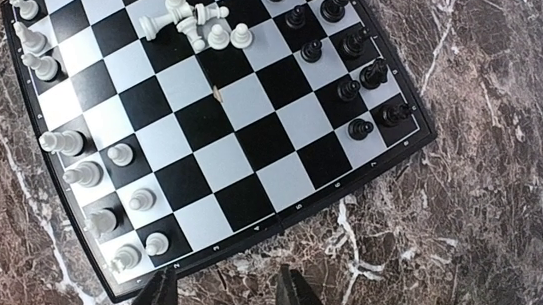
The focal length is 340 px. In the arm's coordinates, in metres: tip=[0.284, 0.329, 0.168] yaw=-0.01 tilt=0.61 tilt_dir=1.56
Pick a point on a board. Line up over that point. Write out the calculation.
Board: pixel (236, 133)
Where the gripper would land: (227, 219)
Error right in the picture ≈ 0.006 m
Error up in the picture ≈ 0.059 m
Picture right, in the arm's axes = (cos(yaw), sin(yaw)) = (cos(-0.01), sin(-0.01)) = (1.000, -0.010)
Picture up, in the arm's axes = (-sin(yaw), cos(yaw)) = (0.010, 1.000)
Move = error right × picture right + error up × picture up = 0.006 × (1.000, -0.010) + 0.059 × (0.010, 1.000) = (0.007, 0.059) m
Goal = tip + move = (0.284, 0.329) + (0.007, 0.059) = (0.291, 0.388) m
Length of the move = √(0.007² + 0.059²) = 0.059 m
Lined up before moving (within 0.02 m)? 0.059 ≥ 0.02, so no
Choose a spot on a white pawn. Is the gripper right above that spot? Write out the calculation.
White pawn: pixel (45, 66)
Where the gripper would land: (227, 219)
Error right in the picture ≈ -0.140 m
Error up in the picture ≈ 0.110 m
Picture right, in the arm's axes = (cos(yaw), sin(yaw)) = (cos(-0.01), sin(-0.01)) = (1.000, -0.010)
Picture up, in the arm's axes = (-sin(yaw), cos(yaw)) = (0.010, 1.000)
Move = error right × picture right + error up × picture up = -0.140 × (1.000, -0.010) + 0.110 × (0.010, 1.000) = (-0.139, 0.111) m
Goal = tip + move = (0.284, 0.329) + (-0.139, 0.111) = (0.145, 0.440) m
Length of the move = √((-0.139)² + 0.111²) = 0.178 m
Lined up (within 0.02 m)? 0.178 ≥ 0.02, so no
